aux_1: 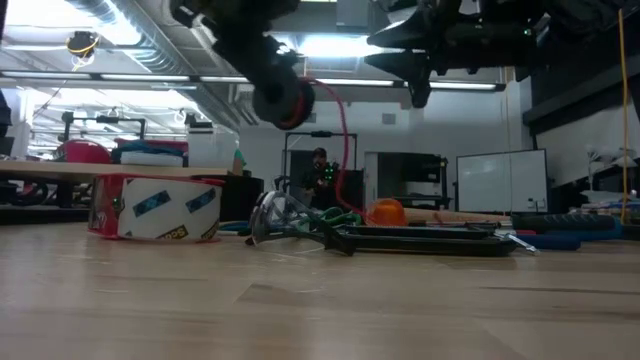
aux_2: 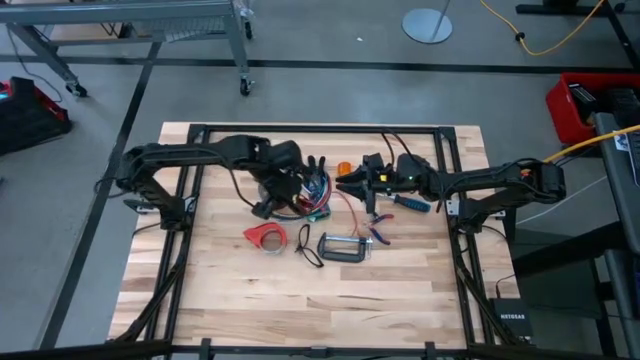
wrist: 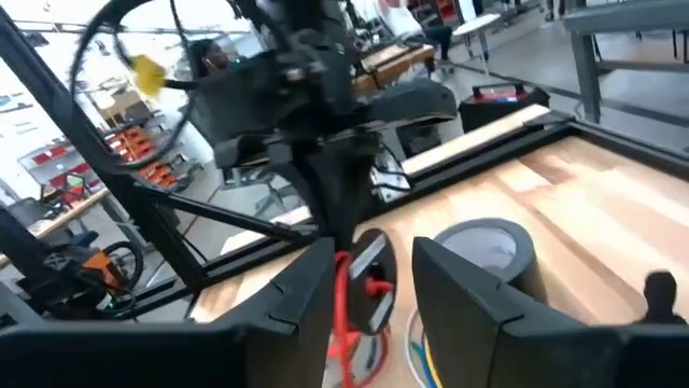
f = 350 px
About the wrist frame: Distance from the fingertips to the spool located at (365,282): 104 millimetres.
